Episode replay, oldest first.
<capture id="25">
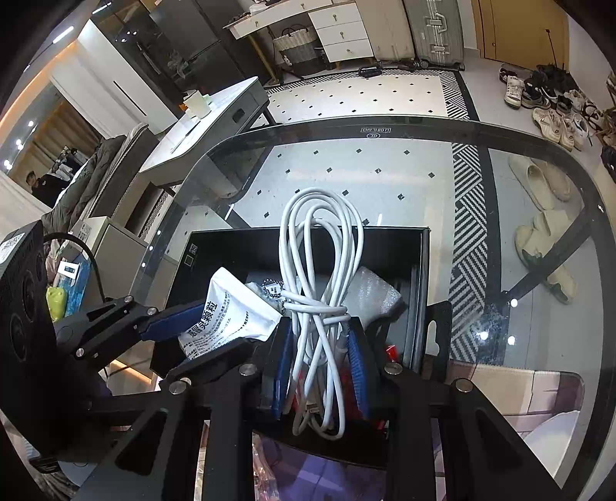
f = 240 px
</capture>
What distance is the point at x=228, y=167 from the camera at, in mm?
approximately 420 millimeters
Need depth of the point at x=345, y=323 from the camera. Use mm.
approximately 113 millimeters
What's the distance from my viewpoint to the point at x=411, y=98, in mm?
approximately 926 millimeters
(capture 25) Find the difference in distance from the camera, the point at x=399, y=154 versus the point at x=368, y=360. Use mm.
approximately 342 millimeters
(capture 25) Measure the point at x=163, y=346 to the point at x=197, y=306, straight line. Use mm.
approximately 50 millimeters
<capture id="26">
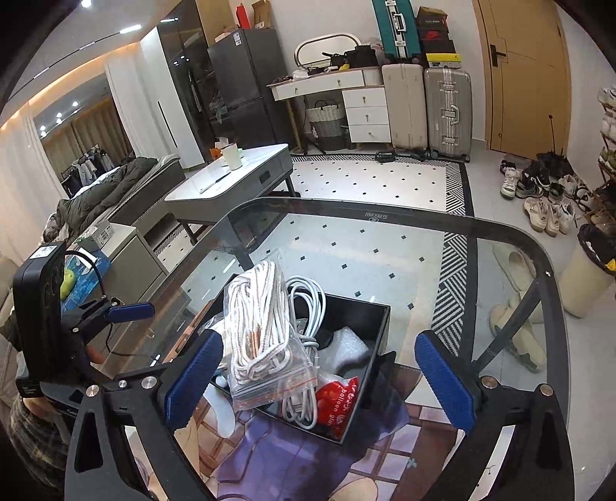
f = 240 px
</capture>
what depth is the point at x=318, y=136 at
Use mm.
approximately 1958 millimeters
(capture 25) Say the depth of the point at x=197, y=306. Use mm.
approximately 142 millimeters
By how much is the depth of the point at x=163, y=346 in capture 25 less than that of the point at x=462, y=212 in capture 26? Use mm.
877 millimeters
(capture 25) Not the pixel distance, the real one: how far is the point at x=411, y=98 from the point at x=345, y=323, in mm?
approximately 1303 millimeters
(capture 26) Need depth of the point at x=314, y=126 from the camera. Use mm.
approximately 1893 millimeters
